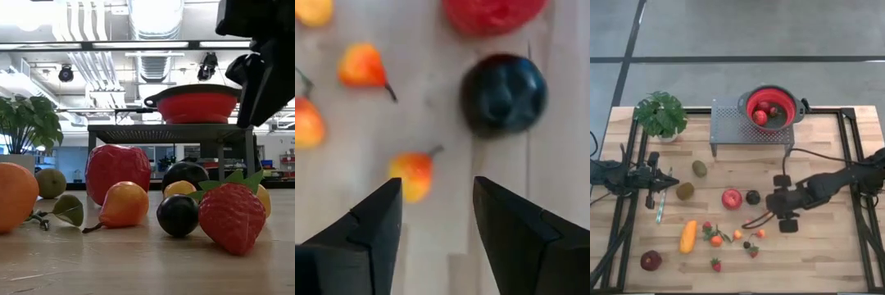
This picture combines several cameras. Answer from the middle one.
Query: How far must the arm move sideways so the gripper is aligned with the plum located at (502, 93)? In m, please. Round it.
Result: Right: 0.04 m
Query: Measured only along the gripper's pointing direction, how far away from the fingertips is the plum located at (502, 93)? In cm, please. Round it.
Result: About 6 cm
